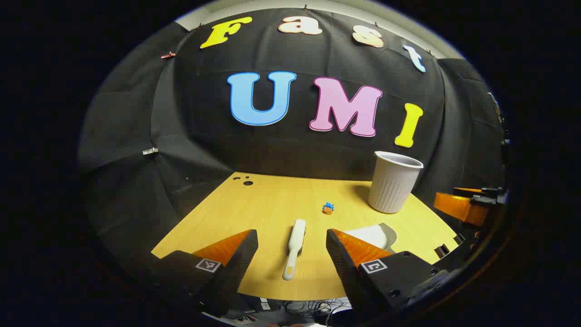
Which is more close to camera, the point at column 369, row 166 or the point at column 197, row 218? the point at column 197, row 218
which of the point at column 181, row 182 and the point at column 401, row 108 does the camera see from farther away the point at column 181, row 182
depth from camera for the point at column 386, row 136 64.4 centimeters
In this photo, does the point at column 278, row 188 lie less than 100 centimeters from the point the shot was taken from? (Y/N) Y
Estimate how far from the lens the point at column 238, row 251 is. 10.5 centimeters
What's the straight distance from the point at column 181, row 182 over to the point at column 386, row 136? 121.6 centimeters
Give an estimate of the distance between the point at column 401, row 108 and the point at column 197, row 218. 111.3 centimeters
